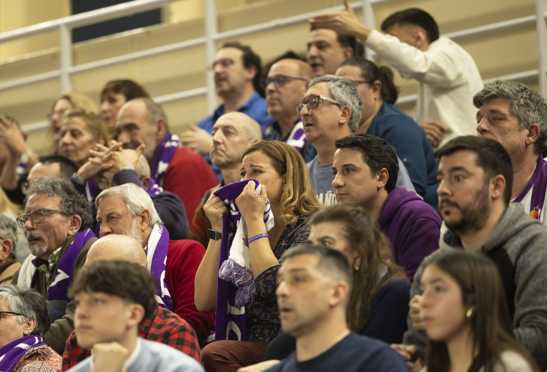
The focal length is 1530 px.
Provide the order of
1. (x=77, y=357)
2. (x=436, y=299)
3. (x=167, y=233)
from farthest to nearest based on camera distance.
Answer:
1. (x=167, y=233)
2. (x=77, y=357)
3. (x=436, y=299)

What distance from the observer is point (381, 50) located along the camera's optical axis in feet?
29.1

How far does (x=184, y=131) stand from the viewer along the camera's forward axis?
1362cm

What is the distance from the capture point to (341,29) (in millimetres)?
9023

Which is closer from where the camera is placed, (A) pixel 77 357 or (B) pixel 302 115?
(A) pixel 77 357

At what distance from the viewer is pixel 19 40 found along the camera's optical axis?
51.1 ft

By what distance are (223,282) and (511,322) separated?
6.96 feet

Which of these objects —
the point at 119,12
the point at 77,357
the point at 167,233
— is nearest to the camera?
the point at 77,357

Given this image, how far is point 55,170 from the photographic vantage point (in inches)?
390

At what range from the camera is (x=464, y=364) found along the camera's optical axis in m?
4.29

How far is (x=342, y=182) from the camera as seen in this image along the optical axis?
248 inches

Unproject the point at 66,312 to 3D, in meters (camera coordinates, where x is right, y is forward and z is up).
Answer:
(-0.97, 7.16, -0.59)

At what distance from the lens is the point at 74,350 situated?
6.06 metres

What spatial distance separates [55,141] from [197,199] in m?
2.48

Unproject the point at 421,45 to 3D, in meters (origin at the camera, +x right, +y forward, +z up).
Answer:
(0.92, 9.51, 0.87)

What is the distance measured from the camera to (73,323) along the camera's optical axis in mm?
7004

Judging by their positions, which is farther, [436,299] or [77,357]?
[77,357]

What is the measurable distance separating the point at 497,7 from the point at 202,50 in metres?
3.55

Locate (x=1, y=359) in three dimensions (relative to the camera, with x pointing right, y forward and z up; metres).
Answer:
(-1.13, 6.34, -0.72)

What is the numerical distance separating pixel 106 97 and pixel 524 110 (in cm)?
588

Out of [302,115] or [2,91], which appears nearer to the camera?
[302,115]

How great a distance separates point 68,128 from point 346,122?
11.2 ft

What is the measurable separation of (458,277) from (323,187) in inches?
135
